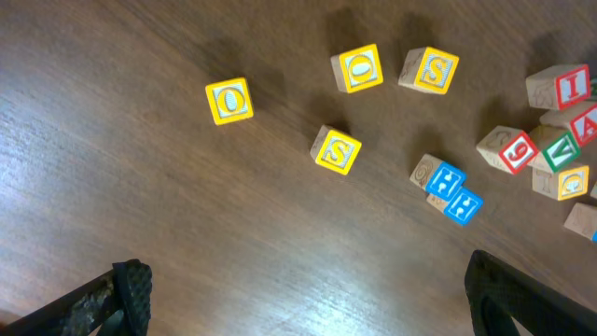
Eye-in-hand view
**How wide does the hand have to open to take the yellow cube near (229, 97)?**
It's about 30 millimeters across.

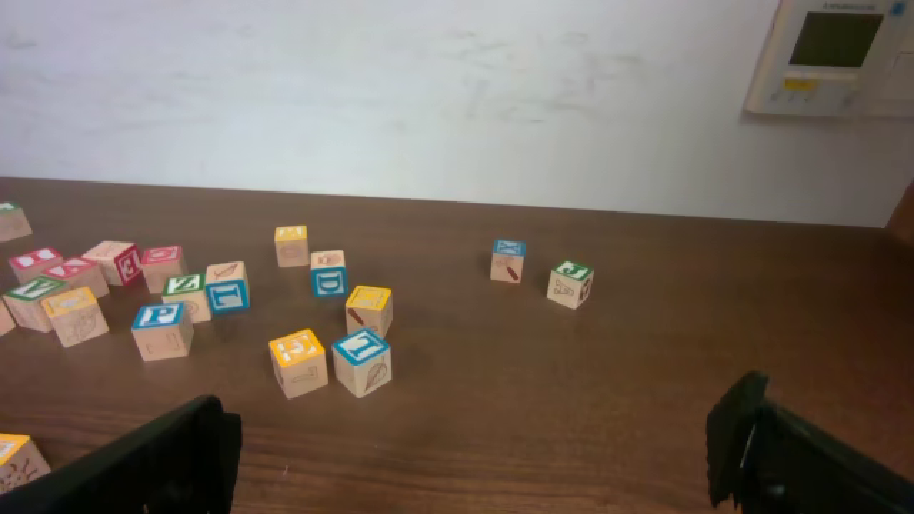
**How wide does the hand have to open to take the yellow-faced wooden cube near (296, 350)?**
It's about 35 millimeters across.

